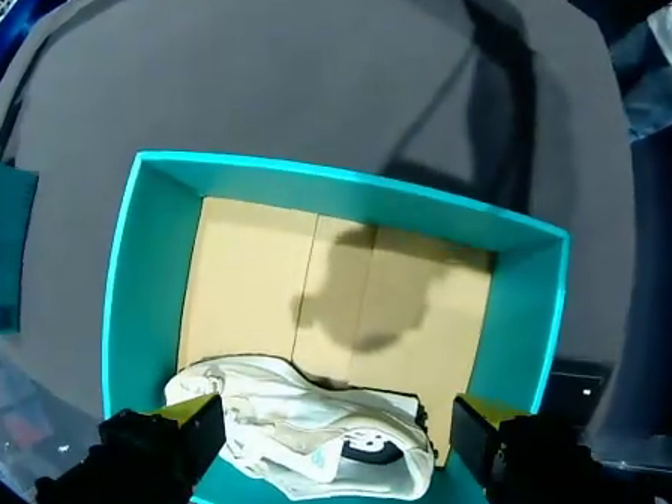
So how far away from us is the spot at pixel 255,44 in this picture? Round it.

about 39 cm

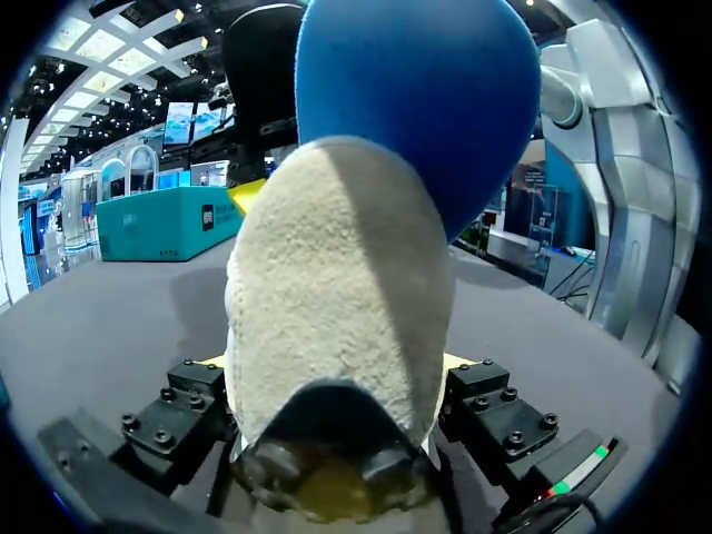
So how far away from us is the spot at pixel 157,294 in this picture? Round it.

about 23 cm

